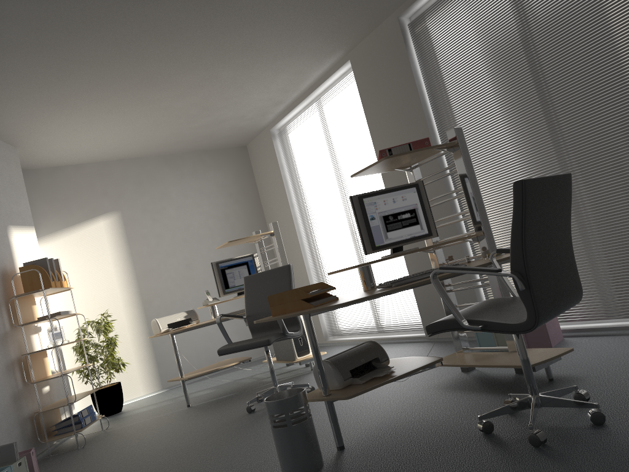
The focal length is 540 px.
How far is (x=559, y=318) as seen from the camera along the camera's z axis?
4083mm

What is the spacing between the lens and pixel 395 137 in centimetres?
516

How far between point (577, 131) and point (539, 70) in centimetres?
52

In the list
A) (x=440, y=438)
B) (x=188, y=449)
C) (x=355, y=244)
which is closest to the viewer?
(x=440, y=438)

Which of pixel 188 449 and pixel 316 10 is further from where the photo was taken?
pixel 316 10

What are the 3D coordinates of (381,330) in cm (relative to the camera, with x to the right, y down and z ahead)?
(74, 105, 607)

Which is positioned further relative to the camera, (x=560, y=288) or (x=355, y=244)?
(x=355, y=244)

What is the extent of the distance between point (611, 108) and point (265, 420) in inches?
122

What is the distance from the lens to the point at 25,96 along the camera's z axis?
4.62 metres

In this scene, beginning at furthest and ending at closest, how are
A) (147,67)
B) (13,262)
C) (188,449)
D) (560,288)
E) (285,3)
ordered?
(13,262) > (147,67) > (285,3) > (188,449) > (560,288)

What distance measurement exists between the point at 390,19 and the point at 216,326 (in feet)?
14.4

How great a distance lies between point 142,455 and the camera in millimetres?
3749

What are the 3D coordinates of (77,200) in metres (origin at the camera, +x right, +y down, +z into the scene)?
(-2.92, -0.43, 6.69)

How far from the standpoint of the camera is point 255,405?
4.45 metres

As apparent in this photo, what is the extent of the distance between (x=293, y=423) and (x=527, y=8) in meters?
3.21

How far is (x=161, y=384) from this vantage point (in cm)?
675

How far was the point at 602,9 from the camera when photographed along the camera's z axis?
3.41 m

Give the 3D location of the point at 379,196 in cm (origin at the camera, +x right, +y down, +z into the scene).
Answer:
(40, -24, 339)

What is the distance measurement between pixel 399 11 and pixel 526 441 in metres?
3.82

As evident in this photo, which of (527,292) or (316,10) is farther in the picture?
(316,10)

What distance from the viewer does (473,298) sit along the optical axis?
185 inches

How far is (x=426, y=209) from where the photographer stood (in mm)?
3480

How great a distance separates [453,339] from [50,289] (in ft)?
11.2
